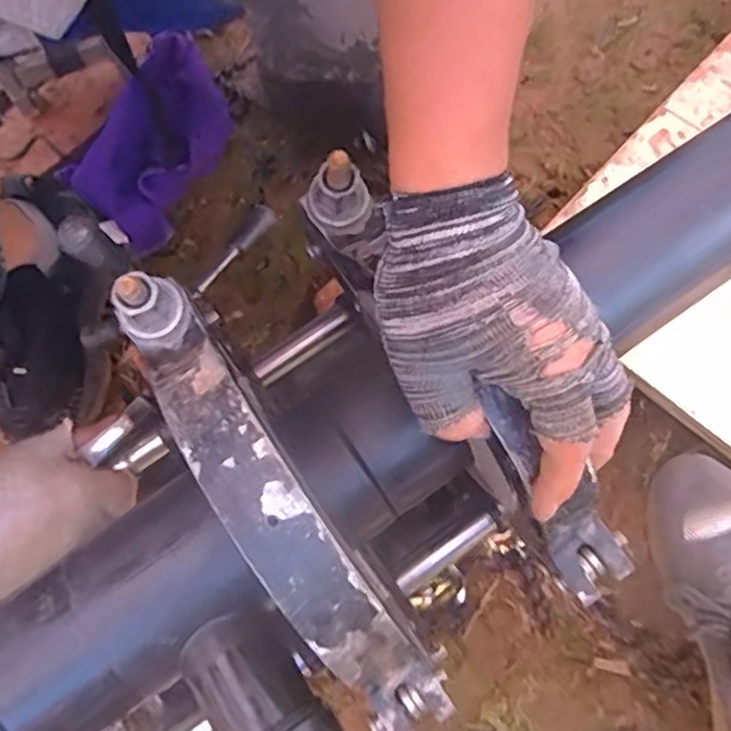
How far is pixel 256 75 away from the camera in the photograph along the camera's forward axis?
769mm

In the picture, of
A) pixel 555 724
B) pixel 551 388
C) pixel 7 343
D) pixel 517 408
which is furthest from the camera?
pixel 7 343

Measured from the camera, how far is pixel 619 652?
0.563 m

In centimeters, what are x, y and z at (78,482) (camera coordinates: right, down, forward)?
(-18.6, 7.6, 43.8)

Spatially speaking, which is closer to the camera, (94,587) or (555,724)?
(94,587)

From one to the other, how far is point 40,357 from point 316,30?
16.97 inches

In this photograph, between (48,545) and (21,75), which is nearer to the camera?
(48,545)

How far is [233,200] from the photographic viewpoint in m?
0.744

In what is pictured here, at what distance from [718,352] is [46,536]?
54.9 centimetres

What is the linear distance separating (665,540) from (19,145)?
78.0cm

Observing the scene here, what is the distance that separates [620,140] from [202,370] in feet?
1.801

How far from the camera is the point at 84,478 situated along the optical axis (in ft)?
1.450

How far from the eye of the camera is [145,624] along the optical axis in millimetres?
331

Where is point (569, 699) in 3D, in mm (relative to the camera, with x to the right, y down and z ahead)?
(171, 280, 556)

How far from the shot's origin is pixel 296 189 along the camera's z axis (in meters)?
0.714

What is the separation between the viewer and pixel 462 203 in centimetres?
26.3

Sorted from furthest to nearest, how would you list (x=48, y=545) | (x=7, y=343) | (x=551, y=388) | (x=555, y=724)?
(x=7, y=343) > (x=555, y=724) > (x=48, y=545) > (x=551, y=388)

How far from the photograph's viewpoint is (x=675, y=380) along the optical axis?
0.577 meters

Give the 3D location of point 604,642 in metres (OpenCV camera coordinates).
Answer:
(0.207, 0.240, 0.572)

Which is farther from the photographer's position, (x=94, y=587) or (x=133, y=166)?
(x=133, y=166)

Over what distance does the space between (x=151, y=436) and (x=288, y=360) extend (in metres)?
0.110

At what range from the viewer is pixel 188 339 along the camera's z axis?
0.351m

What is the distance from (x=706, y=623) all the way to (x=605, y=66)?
1.853ft
